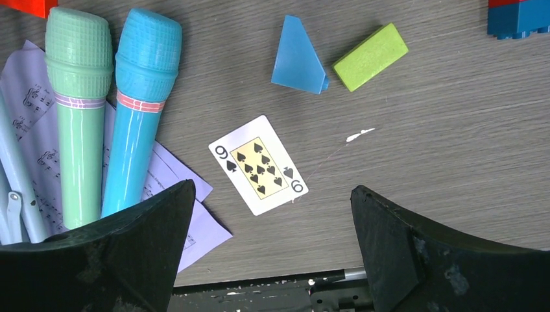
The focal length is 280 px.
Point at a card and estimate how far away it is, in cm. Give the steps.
Location: (249, 152)
Endpoints: (236, 130), (280, 204)
Span in pixels = √((280 − 236)² + (204 − 130)²) = 86 px
True span ≈ 8.7 cm
Distance from the camera = focal length × true span / span in pixels = 280 × 8.7 / 86 = 28.3 cm
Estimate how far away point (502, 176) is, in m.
0.258
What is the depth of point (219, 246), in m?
0.310
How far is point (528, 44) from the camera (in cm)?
21.7
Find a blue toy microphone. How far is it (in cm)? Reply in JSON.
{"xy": [150, 45], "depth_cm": 19.9}
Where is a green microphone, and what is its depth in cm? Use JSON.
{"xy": [79, 45], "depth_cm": 20.2}
